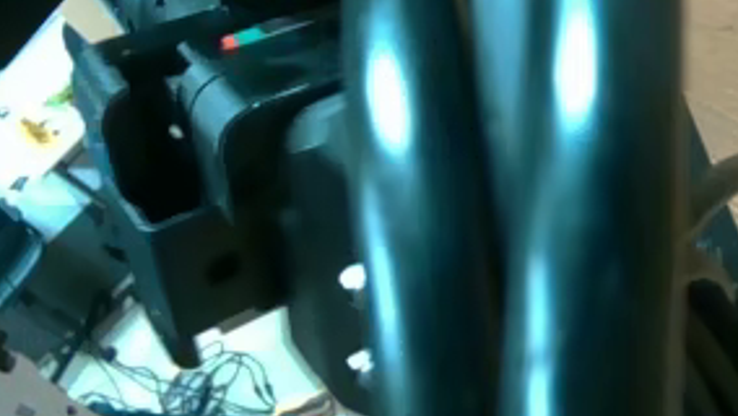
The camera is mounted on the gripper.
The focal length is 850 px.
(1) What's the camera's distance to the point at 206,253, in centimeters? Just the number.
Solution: 14.0
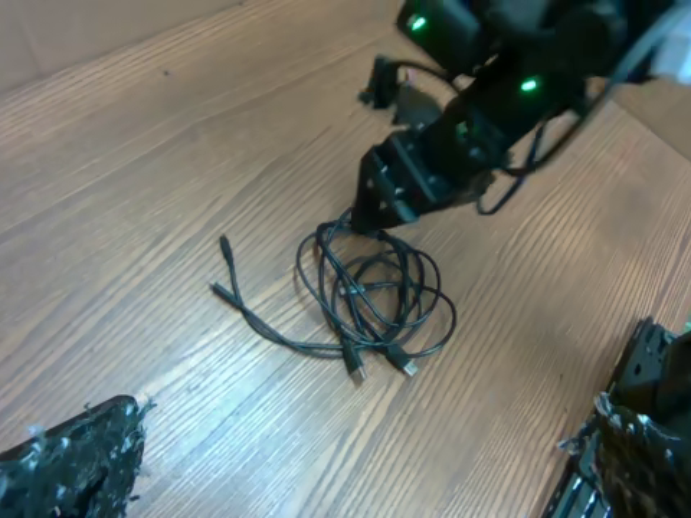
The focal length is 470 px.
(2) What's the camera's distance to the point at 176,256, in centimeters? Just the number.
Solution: 50.5
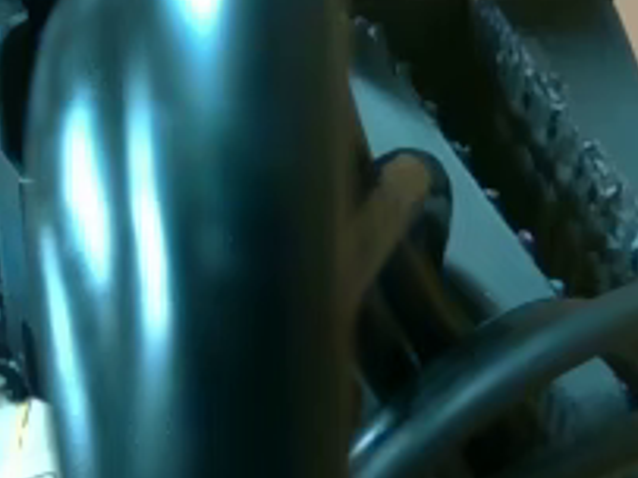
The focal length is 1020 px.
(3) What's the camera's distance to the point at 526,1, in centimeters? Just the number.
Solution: 14.2
